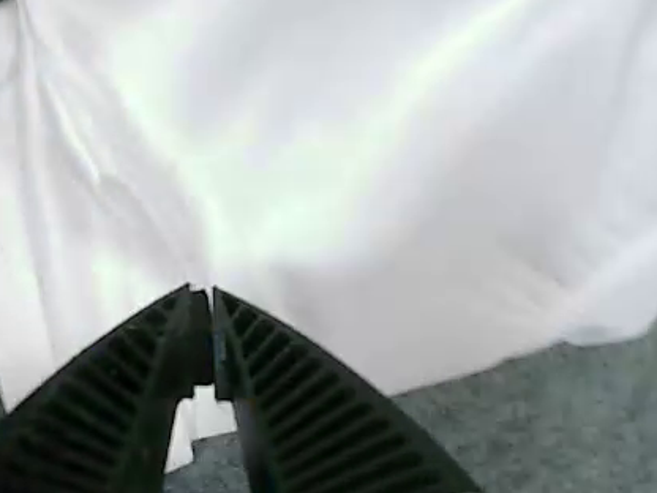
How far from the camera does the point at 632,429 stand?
10.67 inches

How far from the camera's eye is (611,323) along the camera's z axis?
0.786 ft

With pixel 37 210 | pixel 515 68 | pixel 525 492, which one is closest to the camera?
pixel 37 210

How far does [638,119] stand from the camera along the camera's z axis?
0.217 m

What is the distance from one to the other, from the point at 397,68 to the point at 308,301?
0.067m

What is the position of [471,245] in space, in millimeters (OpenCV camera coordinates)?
(41, 0, 213)

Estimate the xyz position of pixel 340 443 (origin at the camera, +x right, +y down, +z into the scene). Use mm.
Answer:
(1, 25, 95)

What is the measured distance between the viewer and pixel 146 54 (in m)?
0.163

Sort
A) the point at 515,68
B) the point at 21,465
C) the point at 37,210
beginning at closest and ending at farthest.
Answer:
1. the point at 21,465
2. the point at 37,210
3. the point at 515,68

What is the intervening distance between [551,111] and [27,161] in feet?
0.461

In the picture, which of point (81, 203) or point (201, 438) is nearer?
point (81, 203)

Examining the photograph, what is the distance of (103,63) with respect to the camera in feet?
0.525

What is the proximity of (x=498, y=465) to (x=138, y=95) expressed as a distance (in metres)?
0.175

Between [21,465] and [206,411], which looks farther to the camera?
[206,411]

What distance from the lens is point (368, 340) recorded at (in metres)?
0.213

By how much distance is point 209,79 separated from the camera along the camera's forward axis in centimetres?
17.0

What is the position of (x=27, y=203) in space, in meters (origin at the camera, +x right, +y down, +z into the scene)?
(-0.072, -0.010, 0.166)

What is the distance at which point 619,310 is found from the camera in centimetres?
23.8

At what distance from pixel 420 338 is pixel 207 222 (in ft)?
0.254

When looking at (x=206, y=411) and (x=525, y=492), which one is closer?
(x=206, y=411)

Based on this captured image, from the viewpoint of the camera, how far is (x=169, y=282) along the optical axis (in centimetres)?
18.4
